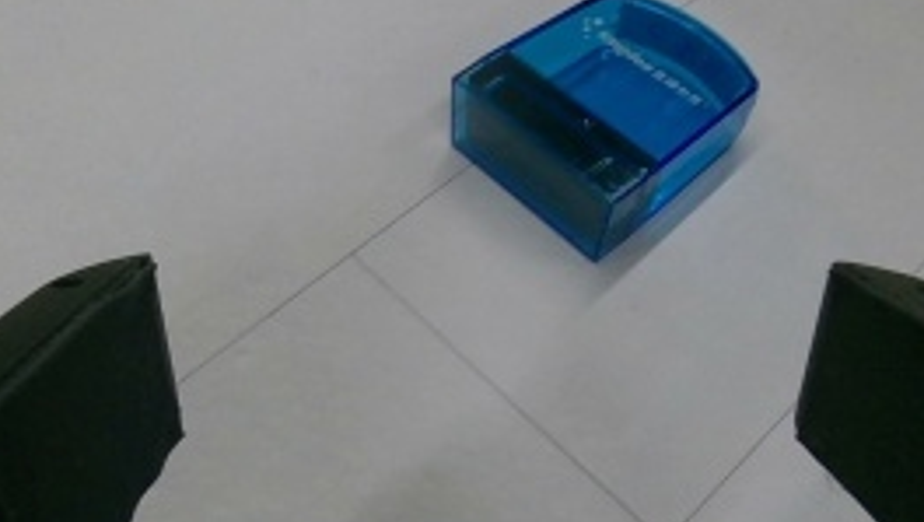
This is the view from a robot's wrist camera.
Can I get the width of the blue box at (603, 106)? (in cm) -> 6.0 cm
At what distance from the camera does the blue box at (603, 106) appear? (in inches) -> 6.9 in
